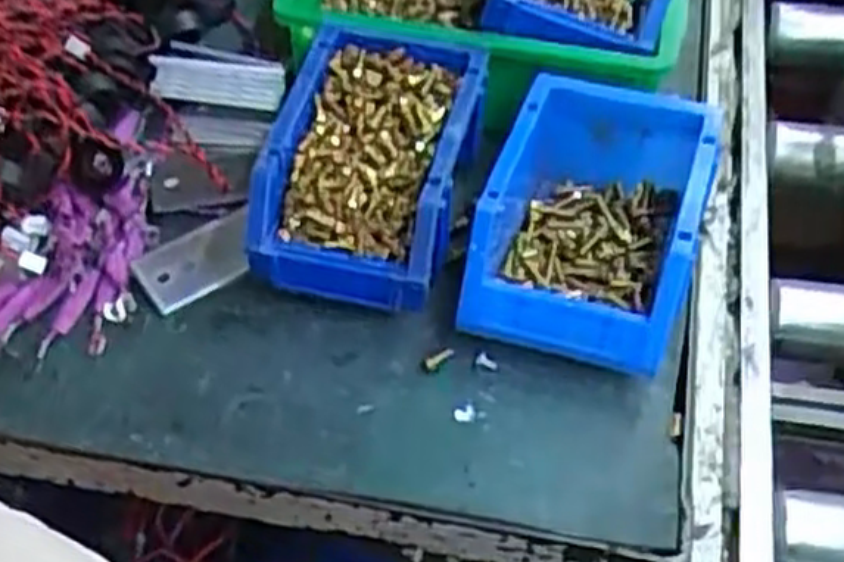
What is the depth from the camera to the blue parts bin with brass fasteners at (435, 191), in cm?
60.3
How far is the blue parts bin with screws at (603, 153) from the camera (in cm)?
57.7
